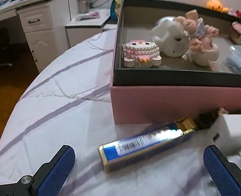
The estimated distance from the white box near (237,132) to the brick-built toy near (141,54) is 12.5 cm.
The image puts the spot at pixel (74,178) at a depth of 10.4 cm.
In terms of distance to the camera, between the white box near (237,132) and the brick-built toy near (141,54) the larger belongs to the brick-built toy.
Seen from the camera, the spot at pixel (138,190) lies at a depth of 9.7 cm.
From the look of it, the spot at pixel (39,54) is 109.7 cm from the camera.
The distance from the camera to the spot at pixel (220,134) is 10.1 cm.
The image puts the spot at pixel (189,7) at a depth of 25.2 cm.
